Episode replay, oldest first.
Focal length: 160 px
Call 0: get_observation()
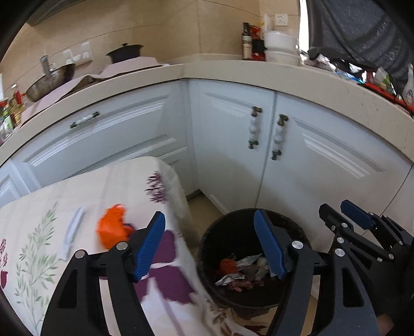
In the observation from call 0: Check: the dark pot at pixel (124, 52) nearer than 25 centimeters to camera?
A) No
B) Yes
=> A
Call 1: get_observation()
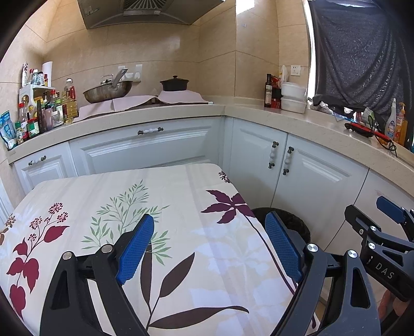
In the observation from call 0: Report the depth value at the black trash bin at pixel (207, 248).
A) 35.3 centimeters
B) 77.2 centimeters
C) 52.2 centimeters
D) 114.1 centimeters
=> A
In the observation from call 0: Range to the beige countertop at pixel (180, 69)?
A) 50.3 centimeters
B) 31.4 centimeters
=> A
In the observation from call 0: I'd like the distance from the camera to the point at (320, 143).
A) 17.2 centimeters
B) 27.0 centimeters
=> B
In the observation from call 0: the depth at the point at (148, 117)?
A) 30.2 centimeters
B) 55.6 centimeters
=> B
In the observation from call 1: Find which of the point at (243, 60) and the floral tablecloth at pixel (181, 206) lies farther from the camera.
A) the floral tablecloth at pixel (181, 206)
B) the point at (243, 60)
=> B
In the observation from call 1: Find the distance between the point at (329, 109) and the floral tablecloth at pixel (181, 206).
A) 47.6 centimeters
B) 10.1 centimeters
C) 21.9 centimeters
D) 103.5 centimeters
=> D
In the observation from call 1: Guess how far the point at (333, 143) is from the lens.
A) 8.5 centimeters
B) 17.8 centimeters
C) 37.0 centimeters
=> C
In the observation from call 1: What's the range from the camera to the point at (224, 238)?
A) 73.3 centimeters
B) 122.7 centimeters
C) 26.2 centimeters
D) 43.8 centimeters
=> C
